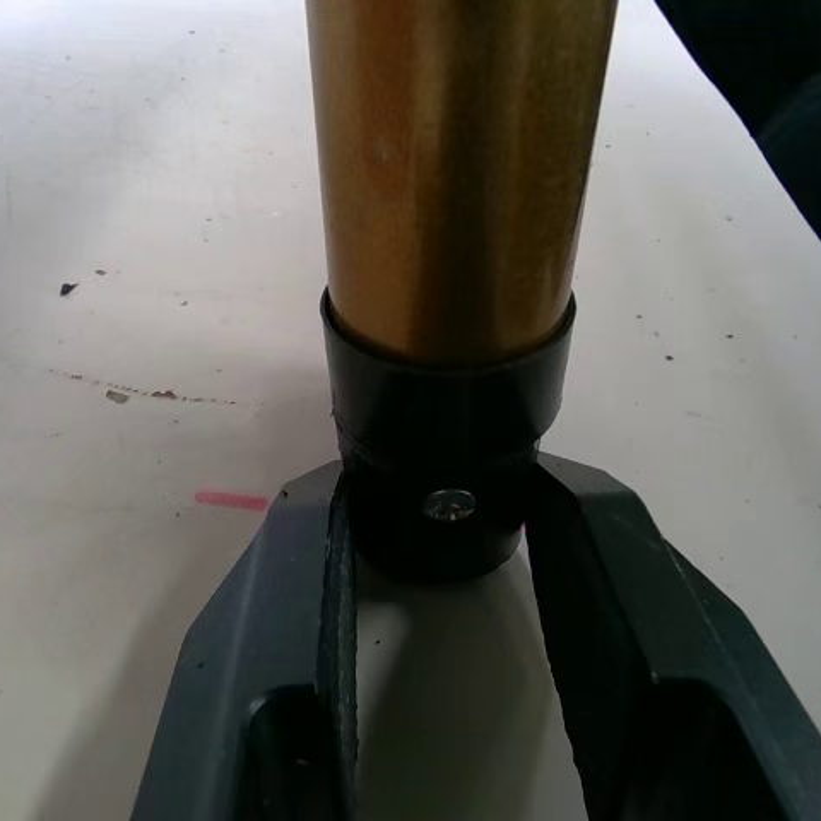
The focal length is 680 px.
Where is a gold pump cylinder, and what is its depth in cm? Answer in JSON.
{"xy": [459, 103], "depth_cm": 5.5}
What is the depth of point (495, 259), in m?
0.063
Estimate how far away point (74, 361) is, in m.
0.129
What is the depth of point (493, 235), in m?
0.062
